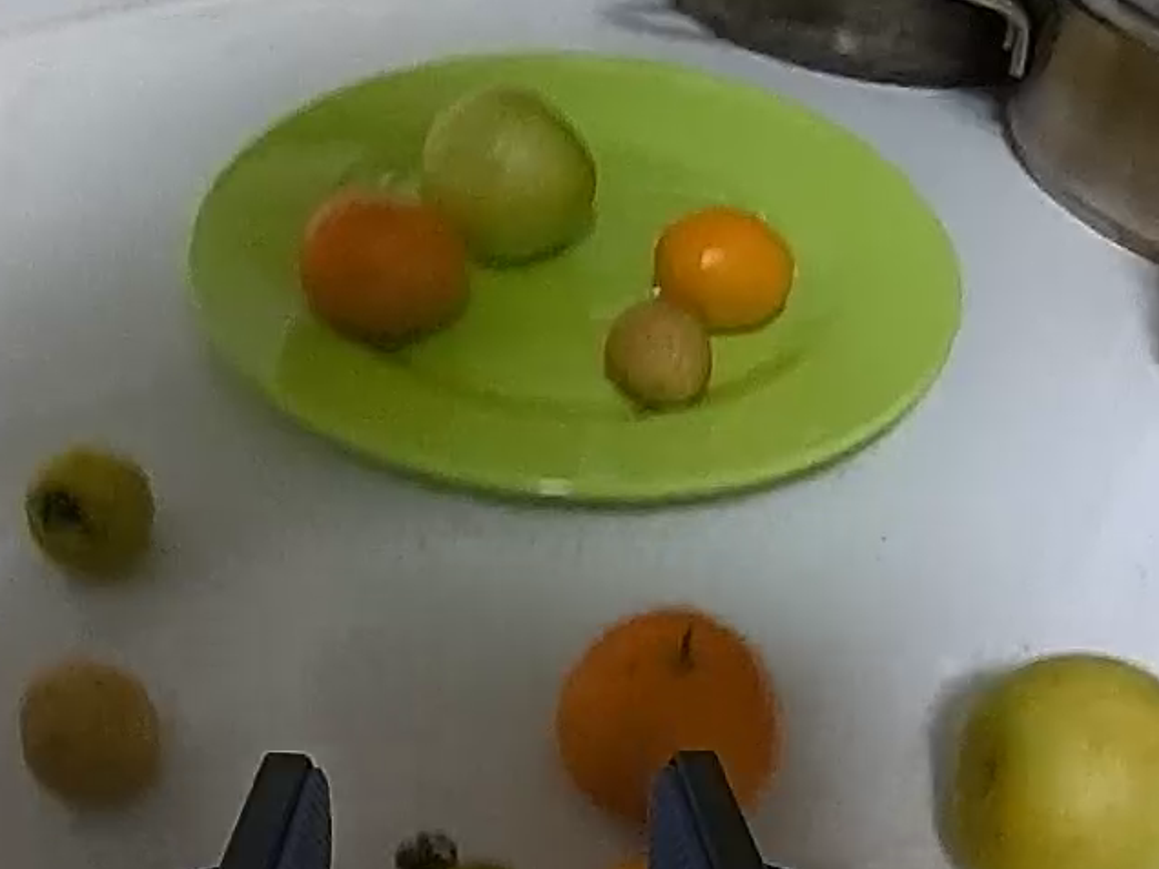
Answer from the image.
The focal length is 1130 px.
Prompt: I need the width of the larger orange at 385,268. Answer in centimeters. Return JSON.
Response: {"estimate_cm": 4.5}

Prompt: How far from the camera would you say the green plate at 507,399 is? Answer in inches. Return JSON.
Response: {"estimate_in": 10.9}

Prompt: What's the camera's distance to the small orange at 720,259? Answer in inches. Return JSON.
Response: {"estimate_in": 11.1}

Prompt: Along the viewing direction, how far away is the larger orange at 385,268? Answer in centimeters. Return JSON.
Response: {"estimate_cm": 27.3}

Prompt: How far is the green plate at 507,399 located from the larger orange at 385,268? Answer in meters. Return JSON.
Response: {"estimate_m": 0.044}

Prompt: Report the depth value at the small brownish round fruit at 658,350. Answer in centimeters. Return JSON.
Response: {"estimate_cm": 26.5}

